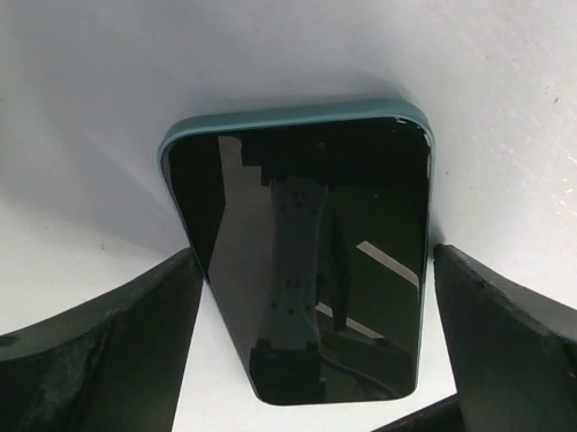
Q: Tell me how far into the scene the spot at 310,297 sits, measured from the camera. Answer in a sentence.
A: From the lens, the spot at 310,297 is about 15.6 cm away.
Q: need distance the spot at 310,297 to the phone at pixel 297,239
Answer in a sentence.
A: In the real scene, the spot at 310,297 and the phone at pixel 297,239 are separated by 2.8 cm, point to point.
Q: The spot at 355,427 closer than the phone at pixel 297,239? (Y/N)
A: N
